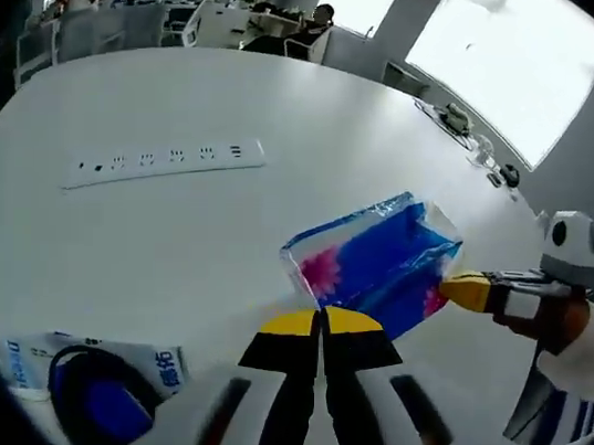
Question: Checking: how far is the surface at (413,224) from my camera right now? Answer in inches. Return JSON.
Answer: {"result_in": 6.7}

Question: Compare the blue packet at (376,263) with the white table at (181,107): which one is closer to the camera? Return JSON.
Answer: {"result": "blue packet"}

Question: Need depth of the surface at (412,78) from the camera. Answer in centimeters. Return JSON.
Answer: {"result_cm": 164.5}

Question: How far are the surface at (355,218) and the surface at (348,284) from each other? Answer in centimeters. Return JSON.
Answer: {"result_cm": 4.4}

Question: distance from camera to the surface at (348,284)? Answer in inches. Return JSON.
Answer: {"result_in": 5.2}

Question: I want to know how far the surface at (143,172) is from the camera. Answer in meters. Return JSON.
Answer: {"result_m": 0.234}

